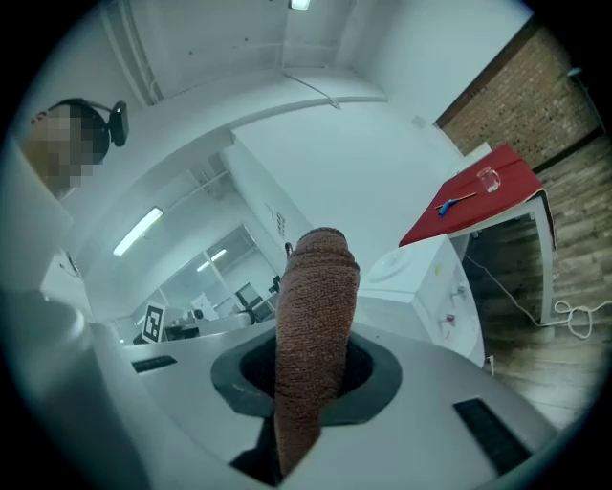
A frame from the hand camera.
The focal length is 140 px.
Query: Work out how far the surface at column 369, row 134 is from the camera's viewpoint. No need to be exact.
Result: Maybe 1.08 m.
Query: How far away does the surface at column 416, row 291 sit from the point where this was shot? No need to be exact.
Result: Around 0.28 m.
Query: How much distance separates the camera from the surface at column 291, row 115? No need to be exact.
Result: Roughly 0.97 m.
